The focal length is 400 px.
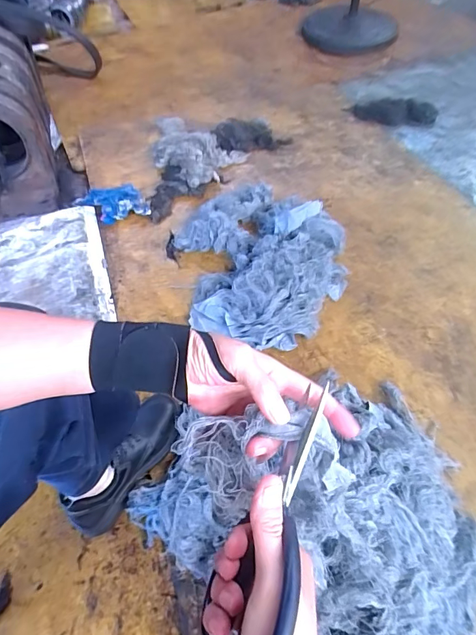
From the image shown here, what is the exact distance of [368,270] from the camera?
38.98 inches

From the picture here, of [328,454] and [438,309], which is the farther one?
[438,309]

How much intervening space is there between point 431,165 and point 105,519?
1236mm

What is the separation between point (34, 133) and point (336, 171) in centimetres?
85.3

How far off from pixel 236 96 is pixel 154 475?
1.318 m

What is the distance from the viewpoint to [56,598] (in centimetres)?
64.0

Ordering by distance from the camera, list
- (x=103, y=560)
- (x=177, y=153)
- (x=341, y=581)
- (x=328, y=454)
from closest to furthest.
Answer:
(x=328, y=454) < (x=341, y=581) < (x=103, y=560) < (x=177, y=153)

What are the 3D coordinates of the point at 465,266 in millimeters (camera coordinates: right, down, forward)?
(567, -127, 985)

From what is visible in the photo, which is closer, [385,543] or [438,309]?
[385,543]

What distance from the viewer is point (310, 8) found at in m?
1.819

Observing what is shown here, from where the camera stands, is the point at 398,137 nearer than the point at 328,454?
No

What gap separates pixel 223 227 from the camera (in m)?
1.005

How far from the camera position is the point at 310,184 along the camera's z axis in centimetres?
117.5

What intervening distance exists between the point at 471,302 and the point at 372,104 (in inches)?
33.50

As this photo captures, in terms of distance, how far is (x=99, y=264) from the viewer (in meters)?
1.044

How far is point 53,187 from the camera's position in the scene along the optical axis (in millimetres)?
1227

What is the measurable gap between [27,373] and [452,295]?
0.925 meters

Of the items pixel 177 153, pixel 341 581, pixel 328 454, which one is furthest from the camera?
pixel 177 153

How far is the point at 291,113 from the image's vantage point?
137.8cm

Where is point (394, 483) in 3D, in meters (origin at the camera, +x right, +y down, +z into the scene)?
(0.240, 0.254, 0.607)

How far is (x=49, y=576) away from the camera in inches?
25.94

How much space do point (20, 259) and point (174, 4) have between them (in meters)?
2.107

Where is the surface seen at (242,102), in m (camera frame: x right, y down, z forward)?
(0.018, -0.785, 1.447)
